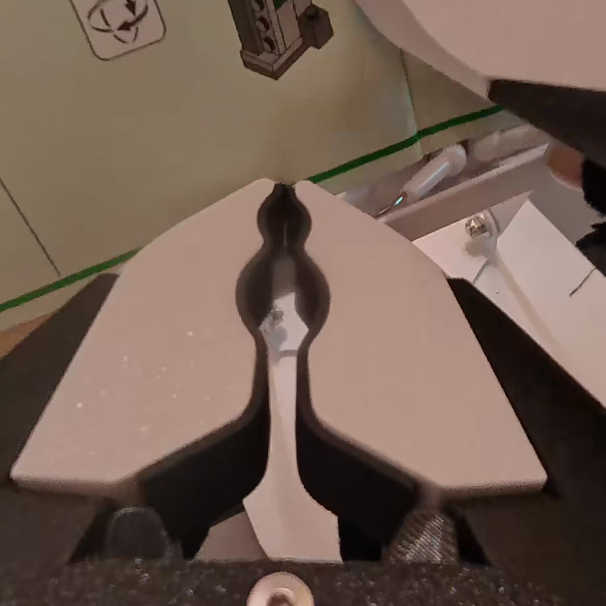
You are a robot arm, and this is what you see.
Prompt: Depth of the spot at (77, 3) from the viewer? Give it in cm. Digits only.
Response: 9.4

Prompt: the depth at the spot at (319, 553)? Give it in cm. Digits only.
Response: 27.2

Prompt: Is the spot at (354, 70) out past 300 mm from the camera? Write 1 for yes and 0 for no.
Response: 0

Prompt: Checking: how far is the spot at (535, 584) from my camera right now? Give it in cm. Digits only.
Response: 6.0

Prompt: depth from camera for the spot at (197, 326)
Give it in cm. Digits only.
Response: 8.5

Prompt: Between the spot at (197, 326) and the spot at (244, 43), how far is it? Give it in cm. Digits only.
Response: 6.3

